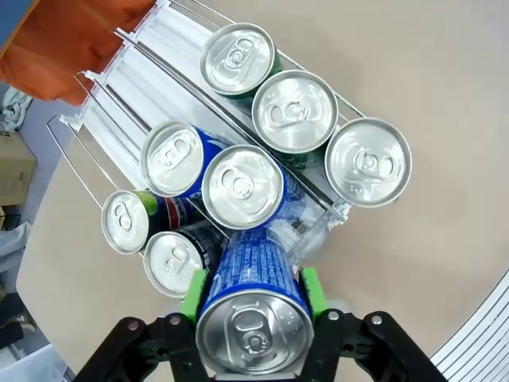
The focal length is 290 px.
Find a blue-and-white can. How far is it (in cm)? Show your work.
Pixel: (179, 150)
Opposite edges: (160, 195), (194, 126)
Size in the image = √((194 - 160)² + (195 - 126)²) = 77 px
Actual size ≈ 5.2 cm
Depth = focal length × actual size / size in the image = 290 × 5.2 / 77 = 19.6 cm
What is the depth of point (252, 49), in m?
0.17
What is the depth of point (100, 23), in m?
0.36
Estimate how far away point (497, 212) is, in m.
0.25
